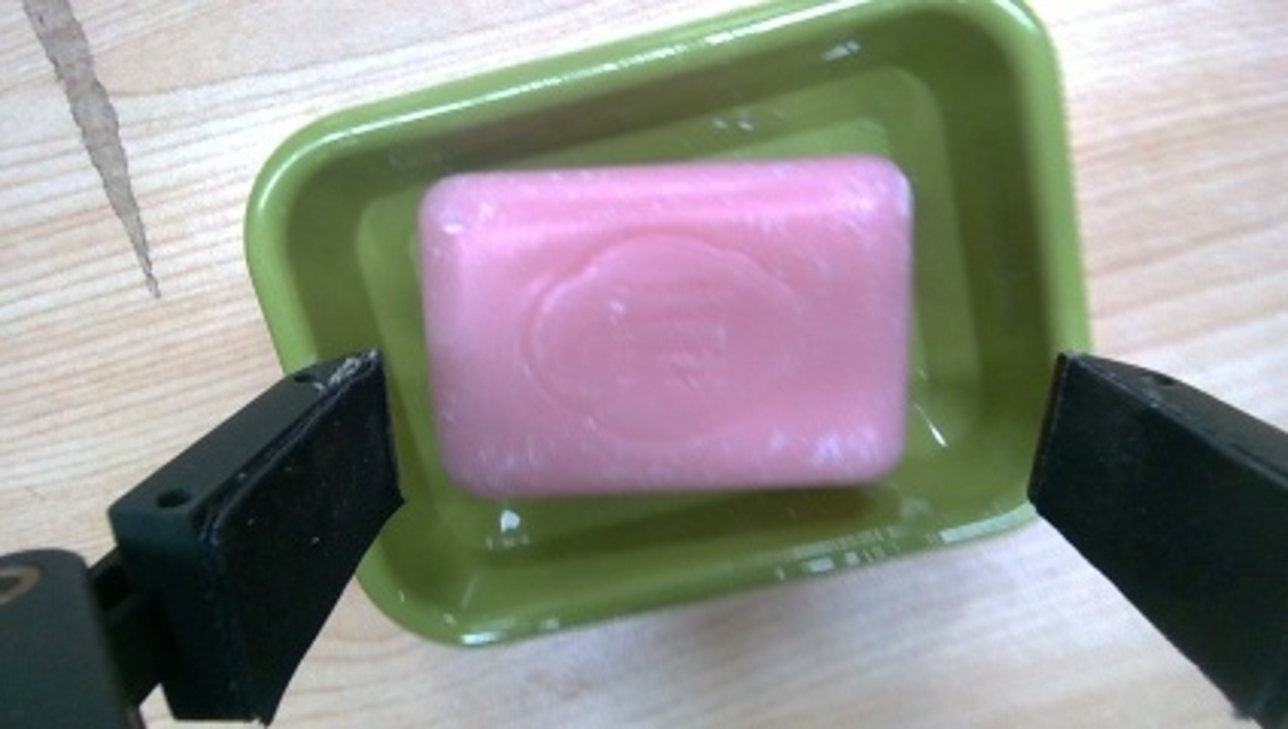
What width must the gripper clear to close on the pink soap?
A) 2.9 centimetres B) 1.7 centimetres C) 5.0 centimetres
C
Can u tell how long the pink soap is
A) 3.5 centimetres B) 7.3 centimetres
B
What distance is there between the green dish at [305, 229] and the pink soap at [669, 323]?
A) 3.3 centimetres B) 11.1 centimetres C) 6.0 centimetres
C
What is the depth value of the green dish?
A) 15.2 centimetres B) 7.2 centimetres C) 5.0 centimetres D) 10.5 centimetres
D
